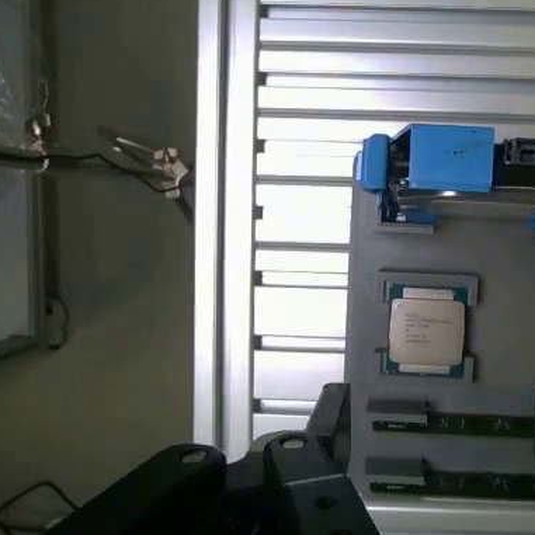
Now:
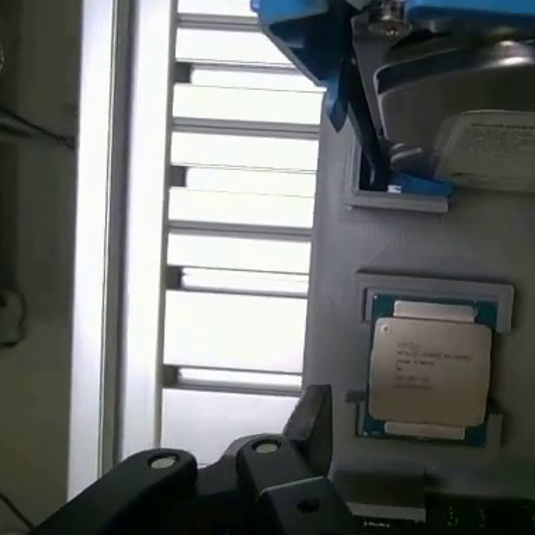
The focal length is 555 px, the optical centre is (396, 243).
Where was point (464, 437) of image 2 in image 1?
[449, 372]
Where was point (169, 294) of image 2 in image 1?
[256, 289]
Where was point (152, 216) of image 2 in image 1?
[243, 239]
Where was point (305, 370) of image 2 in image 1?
[347, 335]
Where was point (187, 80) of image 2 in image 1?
[262, 151]
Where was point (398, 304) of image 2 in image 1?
[405, 289]
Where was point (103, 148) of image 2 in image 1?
[212, 195]
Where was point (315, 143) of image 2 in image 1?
[349, 189]
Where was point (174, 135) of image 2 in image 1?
[258, 186]
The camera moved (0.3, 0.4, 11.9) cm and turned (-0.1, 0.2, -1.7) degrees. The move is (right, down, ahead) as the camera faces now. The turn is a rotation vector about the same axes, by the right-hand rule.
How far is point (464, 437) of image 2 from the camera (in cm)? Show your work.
Match in image 1: (449, 372)
Lens distortion: small
Corrected for the turn = (449, 372) rotated by (0.1, -0.2, 1.7) degrees = (443, 372)
Parallax in y = 372 - 437 = -65 px
Pixels from centre = 372 - 243 = 129 px
Depth = (focal length * move down - pixels from centre * move ahead) / parallax = (555 * 0.4 - 129 * 11.9) / (-65) = (222 - 1535.1) / (-65) = -1313.1 / (-65) = 20.2 cm
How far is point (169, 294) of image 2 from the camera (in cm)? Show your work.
Match in image 1: (256, 289)
Lens distortion: small
Corrected for the turn = (256, 289) rotated by (0.1, -0.2, 1.7) degrees = (253, 284)
Parallax in x = 253 - 169 = 84 px
Pixels from centre = 253 - 396 = -143 px
Depth = (focal length * move right - pixels from centre * move ahead) / parallax = (555 * 0.3 - (-143) * 11.9) / 84 = (166.5 - (-1701.7)) / 84 = 1868.2 / 84 = 22.2 cm
